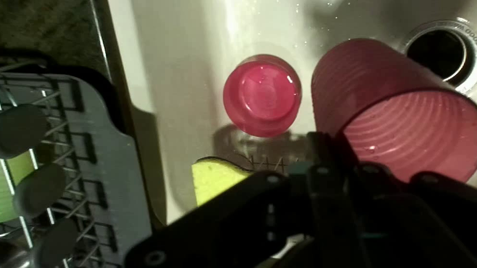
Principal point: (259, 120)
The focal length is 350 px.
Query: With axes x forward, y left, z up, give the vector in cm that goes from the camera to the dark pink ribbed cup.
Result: (16.4, -4.8, 2.0)
